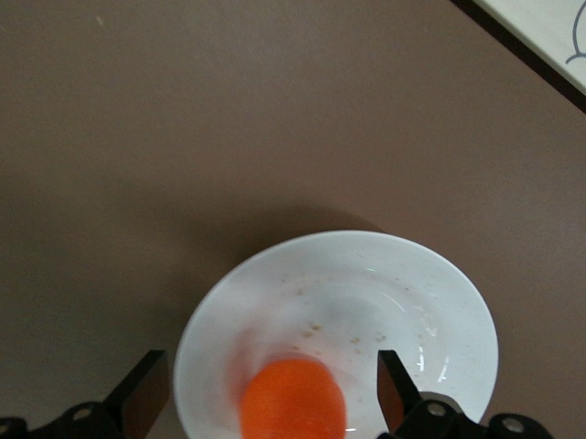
Checking: how far is the brown table at (182, 118) from my camera right now?
=> Approx. 221 millimeters
Can you tell me whether the cream tray at (548, 32) or the spot at pixel (544, 350) is closer to the camera?
=> The cream tray at (548, 32)
The plate at (366, 302) is how far from the camera?
=> Approx. 253 millimeters
Let me know the depth of the spot at pixel (179, 290).
=> Approx. 251 millimeters
depth of the spot at pixel (440, 258)
=> Approx. 213 millimeters
Please report the distance between the lens and the spot at pixel (115, 201).
=> Approx. 231 millimeters
How far is the spot at pixel (121, 175) from where the picture was taken?
=> Approx. 227 millimeters
At what distance from the camera does the spot at pixel (267, 226) appear?
=> Approx. 244 millimeters
